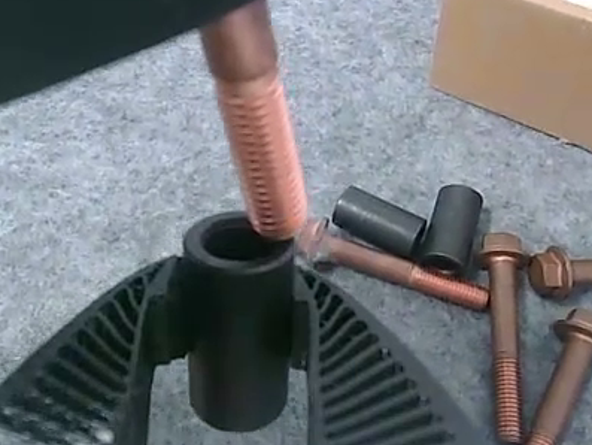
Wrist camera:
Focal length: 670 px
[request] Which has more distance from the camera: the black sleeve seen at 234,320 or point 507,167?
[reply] My answer is point 507,167.
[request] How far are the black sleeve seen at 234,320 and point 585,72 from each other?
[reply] The distance is about 0.207 m.
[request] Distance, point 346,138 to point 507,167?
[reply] ~0.071 m
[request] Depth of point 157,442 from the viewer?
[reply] That's 0.241 m.
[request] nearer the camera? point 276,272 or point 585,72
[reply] Point 276,272 is closest.
